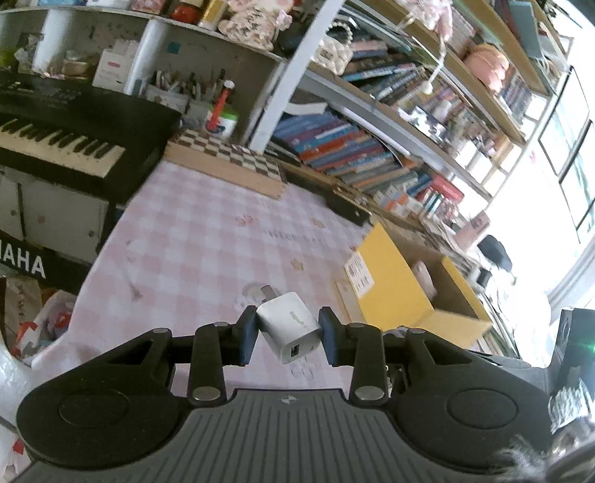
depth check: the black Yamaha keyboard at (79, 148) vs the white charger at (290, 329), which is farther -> the black Yamaha keyboard
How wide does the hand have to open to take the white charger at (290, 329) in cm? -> approx. 2.6 centimetres
